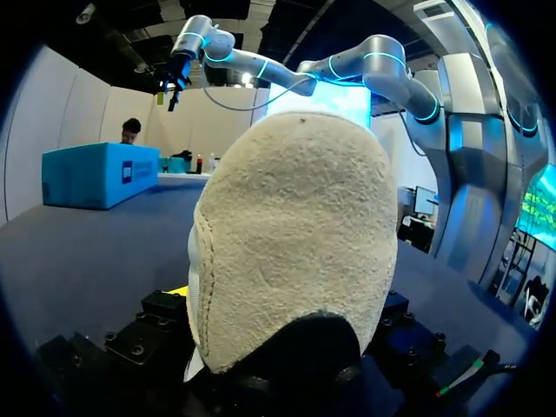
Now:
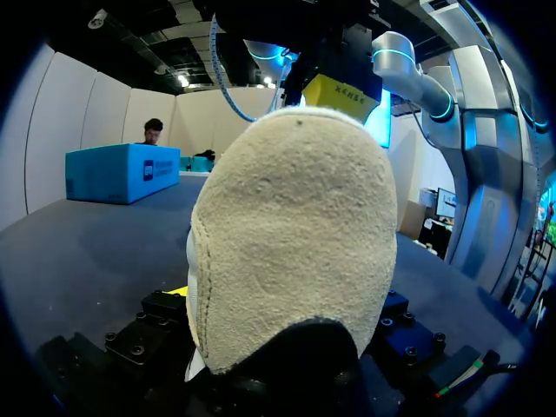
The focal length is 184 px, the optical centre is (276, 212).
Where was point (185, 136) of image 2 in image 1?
[162, 137]
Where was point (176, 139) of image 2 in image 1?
[153, 140]
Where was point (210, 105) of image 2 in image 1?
[187, 105]
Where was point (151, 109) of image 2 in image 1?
[129, 109]
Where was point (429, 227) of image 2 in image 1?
[408, 224]
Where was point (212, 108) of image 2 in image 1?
[189, 108]
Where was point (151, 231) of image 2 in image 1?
[134, 239]
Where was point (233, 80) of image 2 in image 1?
[211, 80]
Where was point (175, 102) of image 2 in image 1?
[152, 101]
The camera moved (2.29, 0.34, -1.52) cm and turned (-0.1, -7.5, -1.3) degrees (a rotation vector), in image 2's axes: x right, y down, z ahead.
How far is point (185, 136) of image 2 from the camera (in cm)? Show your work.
Same point in image 1: (162, 137)
Lens distortion: too large to triangulate
Estimated depth ≈ 225.2 cm
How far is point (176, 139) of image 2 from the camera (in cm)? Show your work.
Same point in image 1: (153, 140)
Lens distortion: too large to triangulate
Estimated depth ≈ 227.7 cm
